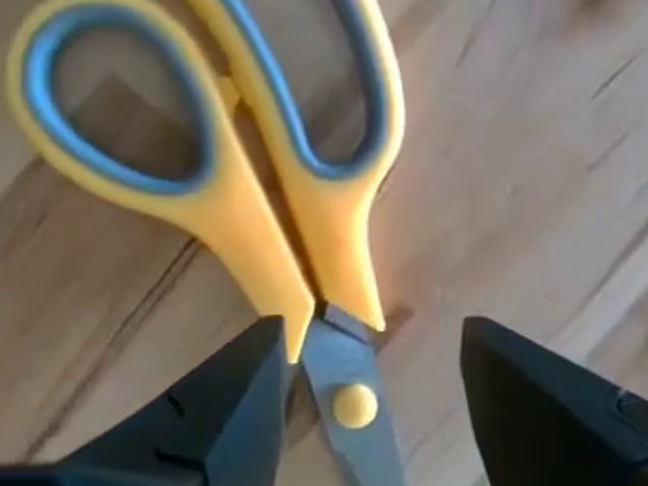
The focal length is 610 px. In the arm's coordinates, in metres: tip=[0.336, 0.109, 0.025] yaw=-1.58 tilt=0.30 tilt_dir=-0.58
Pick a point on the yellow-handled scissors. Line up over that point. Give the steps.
Yellow-handled scissors: pixel (323, 215)
Spot straight below the gripper: (353, 307)
Gap right in the picture ≈ -0.007 m
Gap up in the picture ≈ 0.021 m
Picture right, in the arm's axes = (cos(yaw), sin(yaw)) = (cos(-1.58), sin(-1.58)) = (-0.009, -1.000)
Picture up, in the arm's axes = (-sin(yaw), cos(yaw)) = (1.000, -0.009)
Move = gap right * picture right + gap up * picture up = -0.007 * (-0.009, -1.000) + 0.021 * (1.000, -0.009) = (0.021, 0.007) m
Target = tip + move = (0.336, 0.109) + (0.021, 0.007) = (0.357, 0.116) m
Distance to move = sqrt(0.021^2 + 0.007^2) = 0.022 m
Lined up before moving (within 0.02 m)? 0.022 >= 0.02, so no
